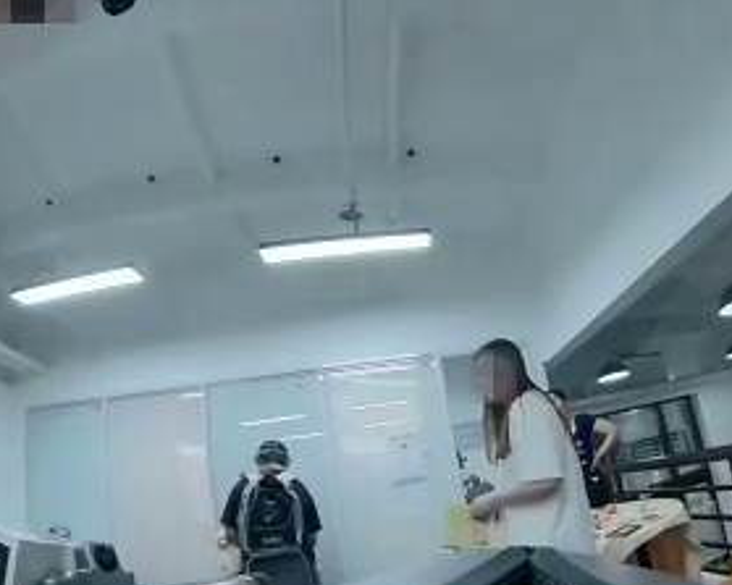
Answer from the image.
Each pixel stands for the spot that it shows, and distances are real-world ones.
- Calculate the distance from the spot at (371, 43) to the spot at (589, 121). Tell me briefly.
- About 5 feet apart.
- Tell me how far into the scene the spot at (371, 43) sits, measured from the camera. Answer in a sentence.
- It's 9 feet away.
- Out of the spot at (615, 187) and the spot at (423, 190), which is closer in? Tell me briefly.
- the spot at (615, 187)
- What's the camera depth reading for the spot at (305, 365)? Tell me briefly.
- 13 feet from the camera.
- Compute the depth of the spot at (303, 242) in camera coordinates. Tell me briefly.
- Somewhere near 10 feet.
- Depth to the spot at (589, 121), please. Tell me briefly.
- Close to 9 feet.
